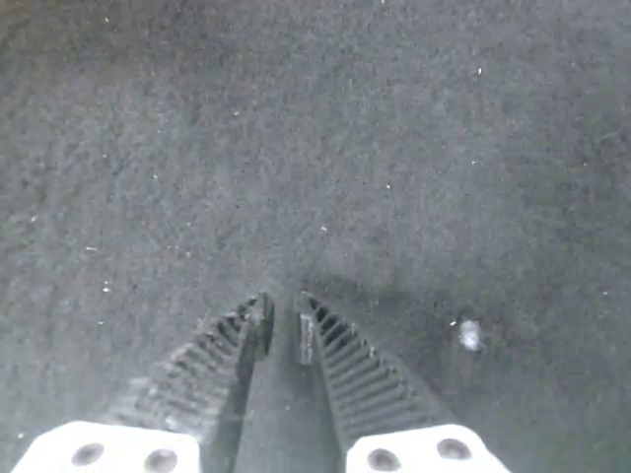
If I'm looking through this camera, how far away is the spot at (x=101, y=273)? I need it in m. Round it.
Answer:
around 0.15 metres
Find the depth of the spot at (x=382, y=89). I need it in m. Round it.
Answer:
around 0.15 metres
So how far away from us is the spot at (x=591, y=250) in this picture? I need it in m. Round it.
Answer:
around 0.15 metres
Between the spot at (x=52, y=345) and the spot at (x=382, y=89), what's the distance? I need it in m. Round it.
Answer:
around 0.14 metres
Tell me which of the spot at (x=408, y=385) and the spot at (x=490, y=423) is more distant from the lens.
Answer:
the spot at (x=490, y=423)
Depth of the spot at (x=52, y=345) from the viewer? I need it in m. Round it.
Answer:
around 0.15 metres
